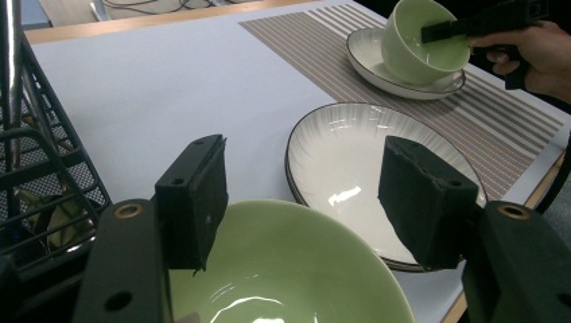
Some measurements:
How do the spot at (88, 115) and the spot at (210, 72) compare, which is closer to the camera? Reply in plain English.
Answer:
Going with the spot at (88, 115).
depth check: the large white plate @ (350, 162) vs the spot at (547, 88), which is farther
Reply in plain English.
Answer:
It would be the spot at (547, 88).
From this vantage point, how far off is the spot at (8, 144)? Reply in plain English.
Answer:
0.15m or so.
